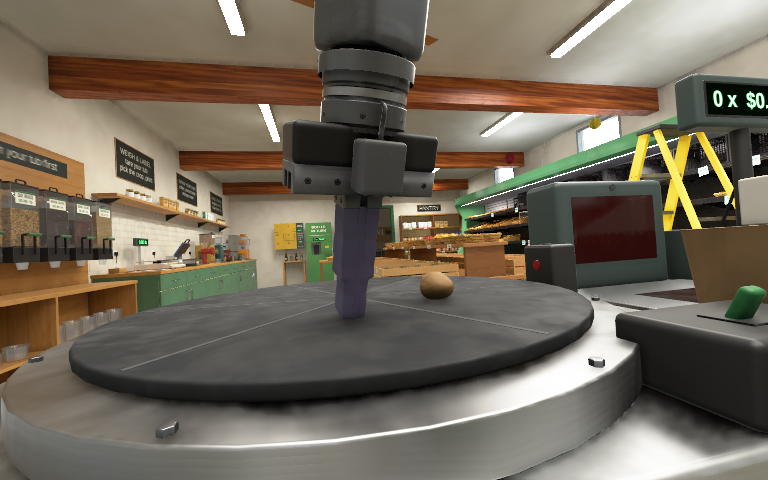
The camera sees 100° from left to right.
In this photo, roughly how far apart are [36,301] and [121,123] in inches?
97.28

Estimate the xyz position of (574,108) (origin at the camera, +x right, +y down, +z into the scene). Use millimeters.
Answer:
(2203, -1521, 3759)

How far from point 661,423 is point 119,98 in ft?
13.026

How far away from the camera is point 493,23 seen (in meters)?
2.634

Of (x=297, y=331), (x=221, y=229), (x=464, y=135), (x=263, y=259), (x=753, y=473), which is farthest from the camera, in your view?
(x=263, y=259)

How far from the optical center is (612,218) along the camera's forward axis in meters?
0.598

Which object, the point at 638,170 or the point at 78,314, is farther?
the point at 78,314

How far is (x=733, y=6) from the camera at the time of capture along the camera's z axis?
8.531 ft

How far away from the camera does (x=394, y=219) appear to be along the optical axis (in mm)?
9104

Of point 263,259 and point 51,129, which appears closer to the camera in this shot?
point 51,129

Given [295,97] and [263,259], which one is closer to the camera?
[295,97]

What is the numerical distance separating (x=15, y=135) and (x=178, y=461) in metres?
3.542

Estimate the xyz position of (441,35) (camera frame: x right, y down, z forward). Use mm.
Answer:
(486, -1729, 2747)

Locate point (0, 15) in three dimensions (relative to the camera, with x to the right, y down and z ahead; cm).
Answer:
(-265.6, -155.5, 225.1)

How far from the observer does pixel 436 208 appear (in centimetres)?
936.0

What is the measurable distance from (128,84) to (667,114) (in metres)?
5.719

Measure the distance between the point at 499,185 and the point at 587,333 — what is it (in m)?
6.015

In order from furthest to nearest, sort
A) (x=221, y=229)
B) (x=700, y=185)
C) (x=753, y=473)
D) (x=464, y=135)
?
(x=221, y=229), (x=464, y=135), (x=700, y=185), (x=753, y=473)

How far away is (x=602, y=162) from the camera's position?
12.975 ft

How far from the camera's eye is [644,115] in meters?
4.118

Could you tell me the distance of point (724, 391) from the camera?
0.546 feet

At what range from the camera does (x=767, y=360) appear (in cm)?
15.3

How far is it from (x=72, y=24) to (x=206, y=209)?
4.403 metres
